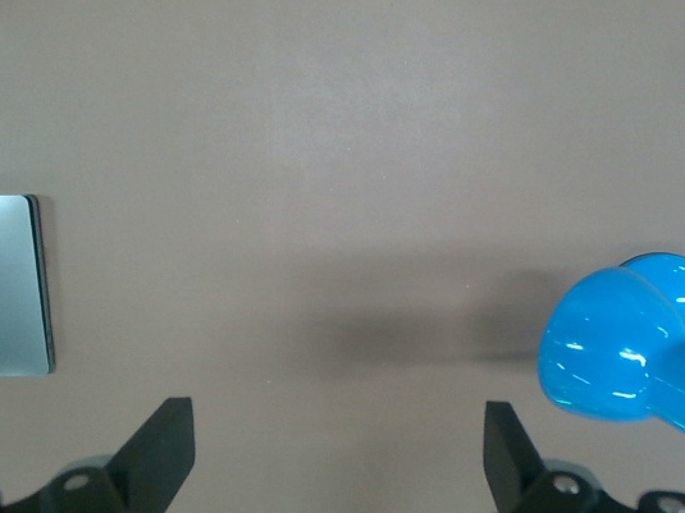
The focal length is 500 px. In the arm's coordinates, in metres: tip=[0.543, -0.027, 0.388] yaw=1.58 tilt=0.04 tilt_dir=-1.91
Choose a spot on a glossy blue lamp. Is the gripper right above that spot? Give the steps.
Glossy blue lamp: pixel (661, 358)
Spot straight below the gripper: (376, 249)
Gap right in the image ≈ 0.185 m
Gap up in the image ≈ -0.037 m
Image right, in the arm's axes = (cos(yaw), sin(yaw)) = (cos(1.58), sin(1.58)) = (-0.009, 1.000)
Image up, in the arm's axes = (-sin(yaw), cos(yaw)) = (-1.000, -0.009)
Move = gap right × image right + gap up × image up = 0.185 × (-0.009, 1.000) + (-0.037) × (-1.000, -0.009) = (0.035, 0.185) m
Target = tip + move = (0.543, -0.027) + (0.035, 0.185) = (0.578, 0.158) m
Length of the move = √(0.035² + 0.185²) = 0.188 m
Lined up (within 0.02 m)? 0.188 ≥ 0.02, so no
